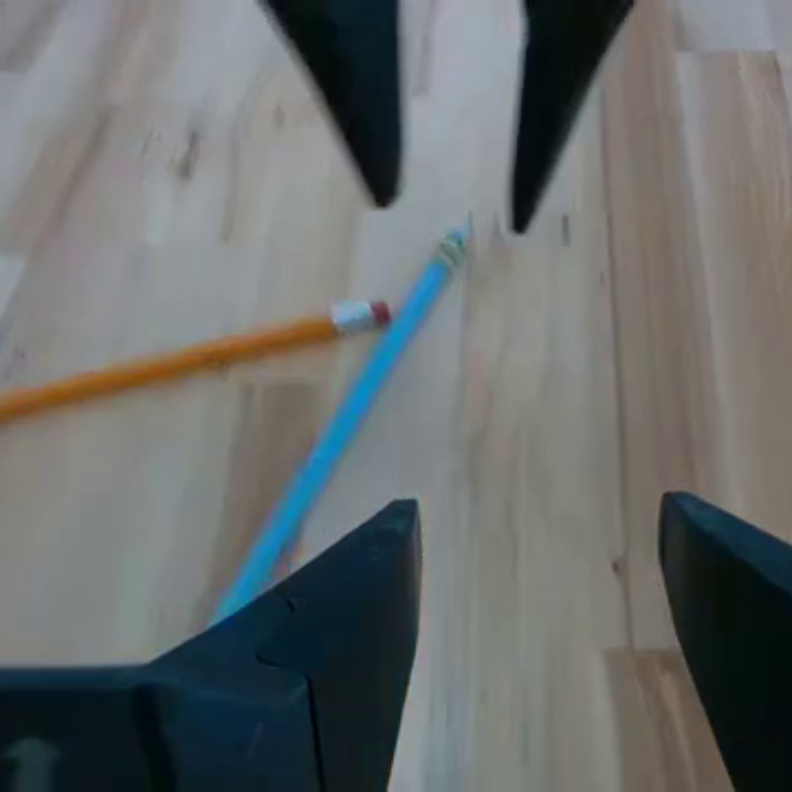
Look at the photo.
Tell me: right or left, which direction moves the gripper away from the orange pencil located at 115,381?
right

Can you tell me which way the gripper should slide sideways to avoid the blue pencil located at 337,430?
right

